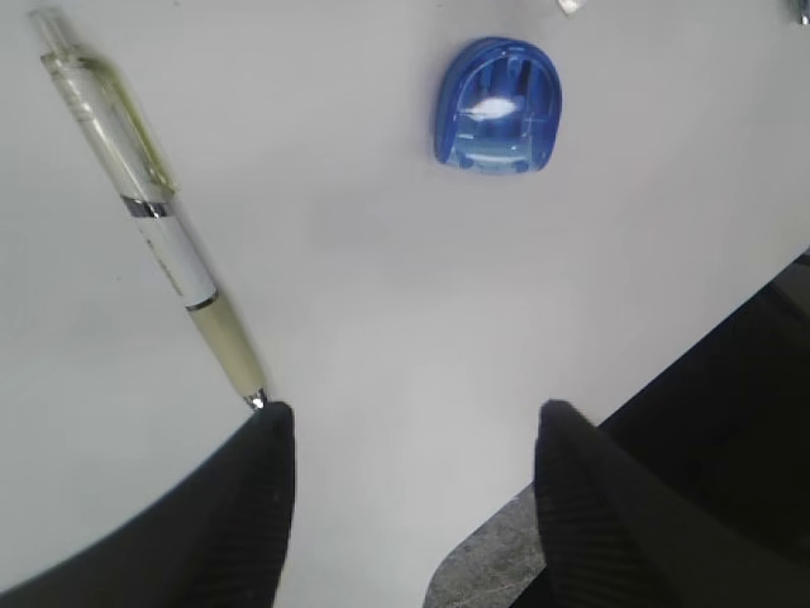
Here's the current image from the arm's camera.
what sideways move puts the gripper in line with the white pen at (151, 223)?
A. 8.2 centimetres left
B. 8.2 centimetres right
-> A. 8.2 centimetres left
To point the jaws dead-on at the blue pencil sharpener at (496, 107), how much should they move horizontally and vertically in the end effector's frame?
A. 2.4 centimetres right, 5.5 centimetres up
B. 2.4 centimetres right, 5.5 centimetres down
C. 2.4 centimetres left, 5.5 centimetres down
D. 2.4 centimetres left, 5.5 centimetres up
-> A. 2.4 centimetres right, 5.5 centimetres up
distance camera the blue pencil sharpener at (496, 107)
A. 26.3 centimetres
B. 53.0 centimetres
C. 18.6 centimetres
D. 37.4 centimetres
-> C. 18.6 centimetres
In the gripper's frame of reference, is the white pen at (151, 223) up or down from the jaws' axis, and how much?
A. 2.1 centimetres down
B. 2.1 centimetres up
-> B. 2.1 centimetres up
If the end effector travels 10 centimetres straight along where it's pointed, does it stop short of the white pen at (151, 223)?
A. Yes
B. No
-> B. No
